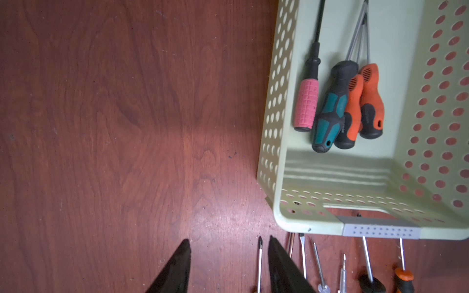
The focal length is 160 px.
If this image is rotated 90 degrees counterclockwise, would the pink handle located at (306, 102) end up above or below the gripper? Above
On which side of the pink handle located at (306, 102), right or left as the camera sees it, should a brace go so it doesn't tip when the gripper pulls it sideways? Left
